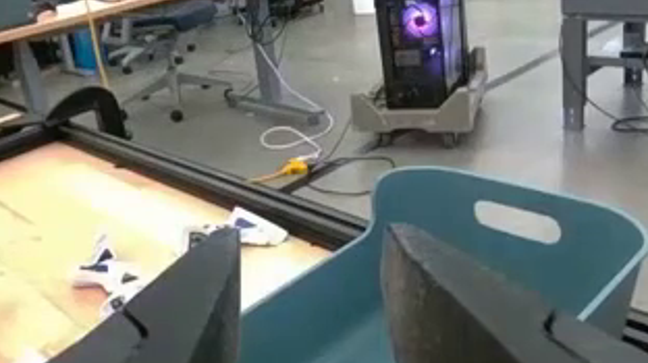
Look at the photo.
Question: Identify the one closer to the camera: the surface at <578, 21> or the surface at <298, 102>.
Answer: The surface at <578, 21>

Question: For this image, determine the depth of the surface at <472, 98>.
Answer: 2.86 meters

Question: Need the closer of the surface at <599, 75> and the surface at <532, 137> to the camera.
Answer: The surface at <532, 137>

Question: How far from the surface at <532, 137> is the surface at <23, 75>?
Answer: 2.12 meters

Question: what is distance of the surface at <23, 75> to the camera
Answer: 2.76 meters

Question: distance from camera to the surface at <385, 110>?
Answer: 2.96 meters

